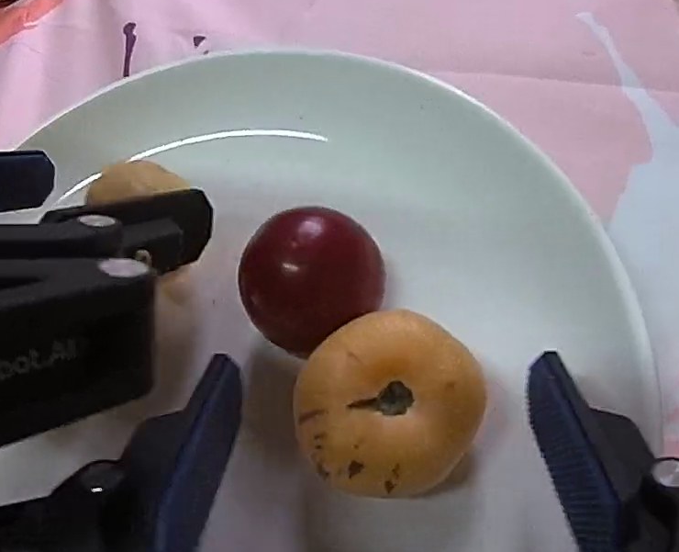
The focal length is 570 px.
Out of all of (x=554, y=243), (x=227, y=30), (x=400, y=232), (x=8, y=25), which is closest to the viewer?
(x=554, y=243)

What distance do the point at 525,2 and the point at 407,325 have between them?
192 millimetres

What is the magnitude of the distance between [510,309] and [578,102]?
0.10m

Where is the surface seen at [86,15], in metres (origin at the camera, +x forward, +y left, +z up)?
(0.313, 0.169, 0.164)

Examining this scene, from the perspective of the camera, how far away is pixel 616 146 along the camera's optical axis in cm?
18.6

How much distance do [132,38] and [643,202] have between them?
10.03 inches

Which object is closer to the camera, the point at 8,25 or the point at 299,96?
the point at 299,96

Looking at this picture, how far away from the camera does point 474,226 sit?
6.46 inches

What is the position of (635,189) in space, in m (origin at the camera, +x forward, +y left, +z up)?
(0.176, -0.103, 0.029)

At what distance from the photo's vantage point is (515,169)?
0.508 ft

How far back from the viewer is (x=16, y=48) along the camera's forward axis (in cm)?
30.8

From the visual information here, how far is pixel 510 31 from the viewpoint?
23.0 cm

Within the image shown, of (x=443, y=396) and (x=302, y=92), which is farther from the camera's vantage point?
(x=302, y=92)

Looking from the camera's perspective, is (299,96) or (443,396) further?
(299,96)

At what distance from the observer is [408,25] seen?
245 millimetres

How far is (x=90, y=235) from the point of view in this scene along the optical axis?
0.09 m

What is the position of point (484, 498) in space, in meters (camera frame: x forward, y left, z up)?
(0.134, -0.036, -0.058)

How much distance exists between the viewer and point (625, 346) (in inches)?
4.80

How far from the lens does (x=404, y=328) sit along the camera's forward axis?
0.13 m

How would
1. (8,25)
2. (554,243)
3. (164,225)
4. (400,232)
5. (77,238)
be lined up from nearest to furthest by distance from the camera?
(77,238)
(164,225)
(554,243)
(400,232)
(8,25)

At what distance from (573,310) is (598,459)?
0.07m

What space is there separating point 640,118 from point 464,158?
0.279 ft
